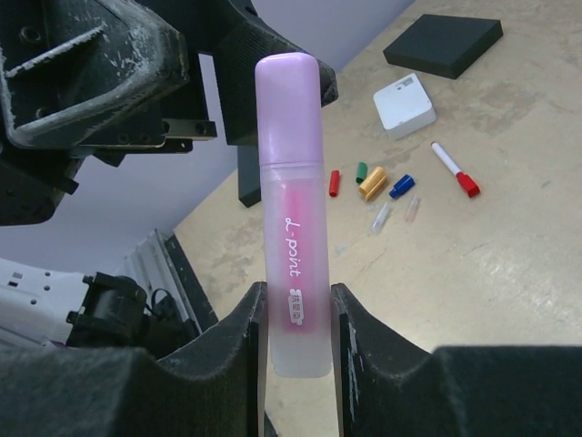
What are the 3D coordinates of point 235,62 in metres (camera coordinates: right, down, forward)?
(-0.026, -0.074, 0.189)

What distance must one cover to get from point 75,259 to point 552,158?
74.6 centimetres

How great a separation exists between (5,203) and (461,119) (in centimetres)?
49.0

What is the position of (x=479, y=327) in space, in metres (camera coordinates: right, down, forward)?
(0.168, 0.097, 0.342)

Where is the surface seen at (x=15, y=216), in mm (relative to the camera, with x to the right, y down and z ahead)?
(-195, -2, 285)

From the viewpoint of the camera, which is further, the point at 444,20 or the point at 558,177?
the point at 444,20

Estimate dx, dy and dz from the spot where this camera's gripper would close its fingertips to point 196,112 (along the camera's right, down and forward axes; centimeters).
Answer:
(-5.5, -8.6, 6.9)

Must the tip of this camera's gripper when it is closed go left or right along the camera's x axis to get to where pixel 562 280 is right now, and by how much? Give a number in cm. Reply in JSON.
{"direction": "right", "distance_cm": 22.9}

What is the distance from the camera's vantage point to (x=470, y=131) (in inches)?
19.05

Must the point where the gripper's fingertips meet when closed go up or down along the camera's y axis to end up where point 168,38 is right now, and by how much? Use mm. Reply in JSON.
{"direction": "up", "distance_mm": 75}

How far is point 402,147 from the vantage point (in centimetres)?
53.5

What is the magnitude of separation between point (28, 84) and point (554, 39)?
0.592 meters

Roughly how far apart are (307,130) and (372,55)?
2.187 ft

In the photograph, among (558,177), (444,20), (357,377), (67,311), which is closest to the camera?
(357,377)

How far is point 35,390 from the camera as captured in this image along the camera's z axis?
0.033 meters

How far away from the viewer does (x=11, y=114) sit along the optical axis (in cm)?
14.2

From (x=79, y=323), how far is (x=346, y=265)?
29.4 cm

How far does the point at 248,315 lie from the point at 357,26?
0.781 m

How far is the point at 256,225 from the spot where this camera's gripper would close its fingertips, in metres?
0.468

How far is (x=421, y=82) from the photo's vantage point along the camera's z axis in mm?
598

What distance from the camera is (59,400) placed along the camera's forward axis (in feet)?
0.105

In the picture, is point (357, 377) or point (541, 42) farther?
point (541, 42)

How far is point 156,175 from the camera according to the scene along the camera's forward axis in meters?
0.715

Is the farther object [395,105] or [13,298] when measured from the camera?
[395,105]

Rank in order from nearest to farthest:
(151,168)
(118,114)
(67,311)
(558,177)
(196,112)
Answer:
(118,114) < (196,112) < (558,177) < (67,311) < (151,168)

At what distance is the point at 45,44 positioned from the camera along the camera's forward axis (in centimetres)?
15.1

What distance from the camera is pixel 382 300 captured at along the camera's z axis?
0.413 m
